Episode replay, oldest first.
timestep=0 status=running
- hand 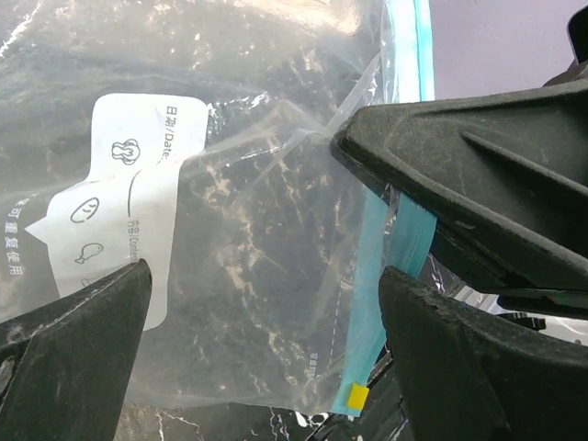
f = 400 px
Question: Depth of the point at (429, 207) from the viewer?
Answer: Roughly 12.0 cm

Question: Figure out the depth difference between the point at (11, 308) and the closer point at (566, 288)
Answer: Roughly 14.5 cm

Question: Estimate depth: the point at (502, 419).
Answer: Roughly 7.2 cm

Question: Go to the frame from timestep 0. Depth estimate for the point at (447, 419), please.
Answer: Roughly 9.2 cm

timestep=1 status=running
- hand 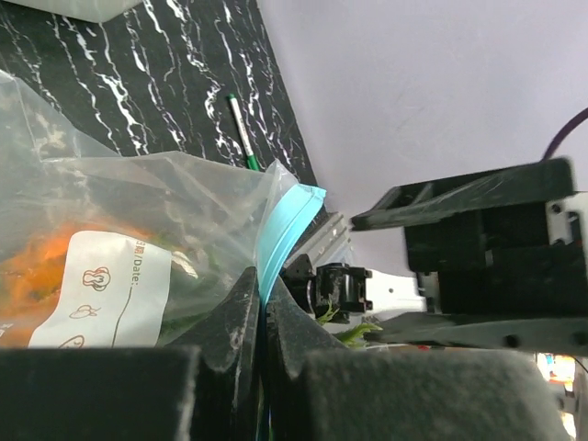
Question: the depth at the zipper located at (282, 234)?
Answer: Roughly 13.2 cm

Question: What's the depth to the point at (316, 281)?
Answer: Roughly 60.7 cm

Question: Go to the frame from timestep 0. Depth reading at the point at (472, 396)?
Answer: Roughly 8.2 cm

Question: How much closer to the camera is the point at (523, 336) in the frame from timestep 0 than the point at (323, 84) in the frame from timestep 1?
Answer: 71.8 cm

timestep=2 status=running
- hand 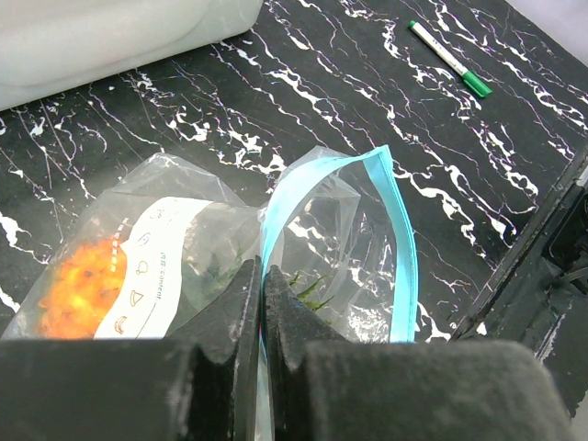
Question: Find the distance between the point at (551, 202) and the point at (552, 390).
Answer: Roughly 53.9 cm

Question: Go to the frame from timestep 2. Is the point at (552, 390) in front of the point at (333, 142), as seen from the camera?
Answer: Yes

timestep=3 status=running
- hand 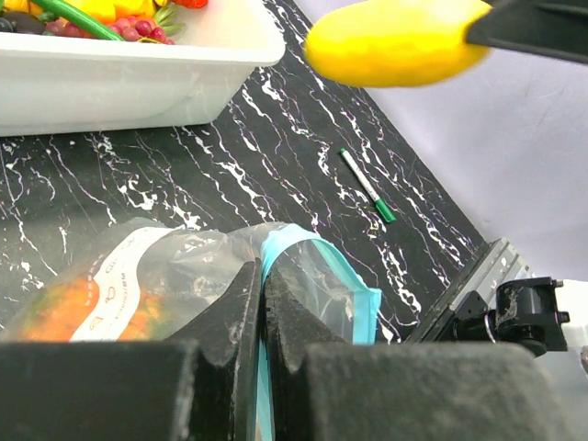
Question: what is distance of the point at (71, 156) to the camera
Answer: Roughly 40.3 cm

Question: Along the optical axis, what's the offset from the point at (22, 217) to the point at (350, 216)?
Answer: Roughly 24.2 cm

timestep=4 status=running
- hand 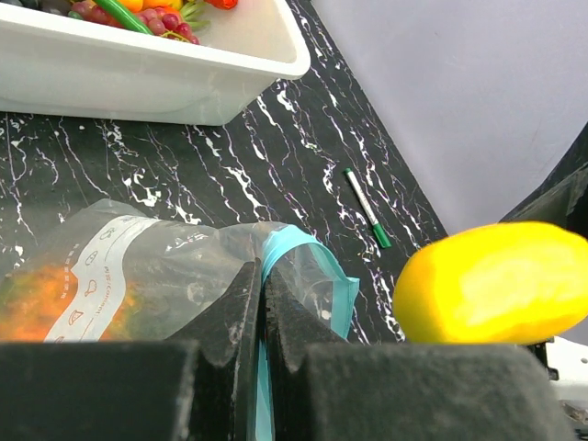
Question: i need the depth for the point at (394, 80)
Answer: Roughly 80.8 cm

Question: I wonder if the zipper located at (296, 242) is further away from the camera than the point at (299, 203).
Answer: No

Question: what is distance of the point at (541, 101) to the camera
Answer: Roughly 66.4 cm

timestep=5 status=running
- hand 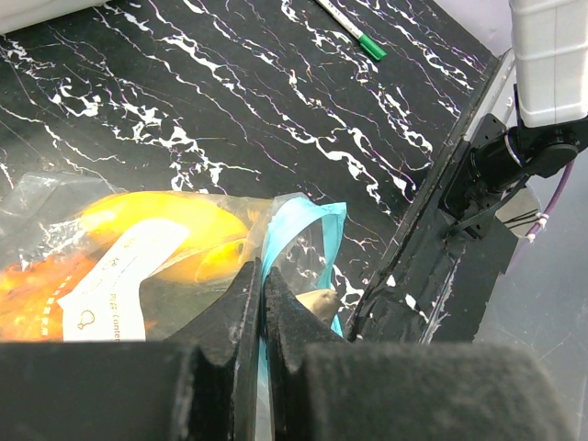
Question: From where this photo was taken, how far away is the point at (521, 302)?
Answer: Roughly 48.8 cm

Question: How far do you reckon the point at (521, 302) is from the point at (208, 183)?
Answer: Roughly 39.3 cm

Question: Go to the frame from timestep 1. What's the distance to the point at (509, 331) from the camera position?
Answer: Roughly 22.5 cm

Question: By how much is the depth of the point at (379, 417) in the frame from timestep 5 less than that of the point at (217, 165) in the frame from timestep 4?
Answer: 46.2 cm

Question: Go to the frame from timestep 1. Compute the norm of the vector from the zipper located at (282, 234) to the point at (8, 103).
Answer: Roughly 33.3 cm

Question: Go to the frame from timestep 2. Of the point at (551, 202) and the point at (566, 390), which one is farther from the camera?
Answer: The point at (551, 202)

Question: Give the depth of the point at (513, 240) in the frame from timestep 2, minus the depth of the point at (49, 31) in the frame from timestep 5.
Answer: 9.0 cm

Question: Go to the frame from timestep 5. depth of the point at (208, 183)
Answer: Roughly 37.7 cm

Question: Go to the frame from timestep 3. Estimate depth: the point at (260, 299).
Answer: Roughly 11.1 cm

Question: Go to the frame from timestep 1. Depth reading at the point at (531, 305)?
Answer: Roughly 24.0 cm

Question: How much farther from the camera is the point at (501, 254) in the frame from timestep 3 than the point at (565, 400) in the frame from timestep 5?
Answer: 30.2 cm

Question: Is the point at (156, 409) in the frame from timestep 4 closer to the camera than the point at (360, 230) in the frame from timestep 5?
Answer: Yes

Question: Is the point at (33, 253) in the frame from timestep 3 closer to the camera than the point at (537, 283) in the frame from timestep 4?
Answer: No

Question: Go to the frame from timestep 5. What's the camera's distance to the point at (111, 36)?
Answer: Roughly 38.9 cm

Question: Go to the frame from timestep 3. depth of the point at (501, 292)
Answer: Roughly 52.9 cm

